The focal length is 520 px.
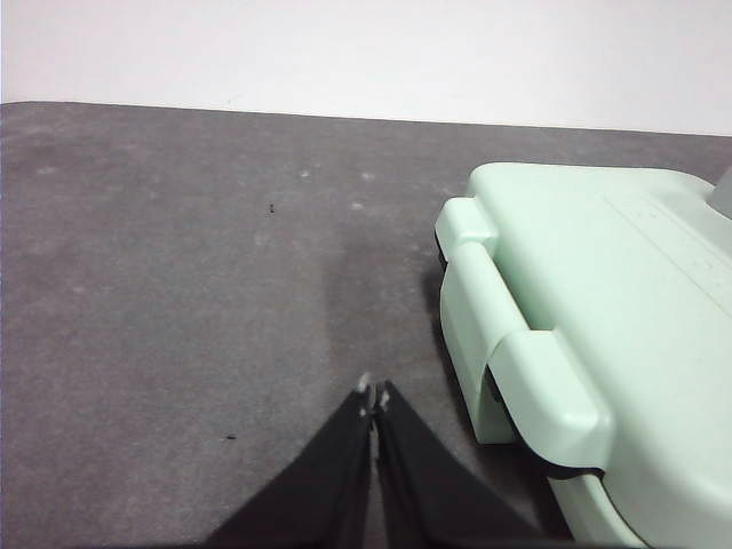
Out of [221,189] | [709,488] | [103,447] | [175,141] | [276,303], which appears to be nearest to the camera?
[709,488]

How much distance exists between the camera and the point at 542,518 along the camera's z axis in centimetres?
22.6

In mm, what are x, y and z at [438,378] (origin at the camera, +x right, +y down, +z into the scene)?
(36, 58, 293)

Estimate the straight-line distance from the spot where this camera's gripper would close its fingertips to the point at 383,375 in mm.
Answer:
161

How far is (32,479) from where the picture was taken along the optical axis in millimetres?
221

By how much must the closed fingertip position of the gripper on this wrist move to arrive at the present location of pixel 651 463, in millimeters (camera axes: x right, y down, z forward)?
(84, 30, 25)

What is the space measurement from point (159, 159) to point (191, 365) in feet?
0.999

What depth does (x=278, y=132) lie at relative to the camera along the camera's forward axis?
61.6 cm

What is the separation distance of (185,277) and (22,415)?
130mm

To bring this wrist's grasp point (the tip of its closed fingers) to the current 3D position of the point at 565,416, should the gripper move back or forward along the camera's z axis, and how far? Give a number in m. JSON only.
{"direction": "forward", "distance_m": 0.040}

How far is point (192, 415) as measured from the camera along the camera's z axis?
256 millimetres

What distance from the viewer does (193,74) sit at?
0.640 m

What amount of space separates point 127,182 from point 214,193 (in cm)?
8.0

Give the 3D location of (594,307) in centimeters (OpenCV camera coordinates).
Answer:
(8.9, 1.3, 21.1)

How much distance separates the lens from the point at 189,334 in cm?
30.5

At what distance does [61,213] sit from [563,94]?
0.619 metres

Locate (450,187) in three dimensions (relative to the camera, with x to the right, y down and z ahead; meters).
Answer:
(0.076, -0.089, 0.522)

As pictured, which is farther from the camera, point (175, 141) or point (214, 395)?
point (175, 141)

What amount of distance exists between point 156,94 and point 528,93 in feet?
1.583

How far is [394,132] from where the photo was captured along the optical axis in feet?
2.135

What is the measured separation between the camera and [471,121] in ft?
2.351

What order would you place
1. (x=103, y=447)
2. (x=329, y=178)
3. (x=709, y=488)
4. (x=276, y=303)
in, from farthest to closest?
(x=329, y=178) > (x=276, y=303) > (x=103, y=447) > (x=709, y=488)

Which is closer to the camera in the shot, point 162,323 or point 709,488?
point 709,488

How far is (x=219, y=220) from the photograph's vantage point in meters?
0.422

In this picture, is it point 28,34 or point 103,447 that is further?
point 28,34

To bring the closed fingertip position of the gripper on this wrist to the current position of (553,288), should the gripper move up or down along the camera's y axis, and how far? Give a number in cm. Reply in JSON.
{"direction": "up", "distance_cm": 2.1}

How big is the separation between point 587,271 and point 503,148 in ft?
1.418
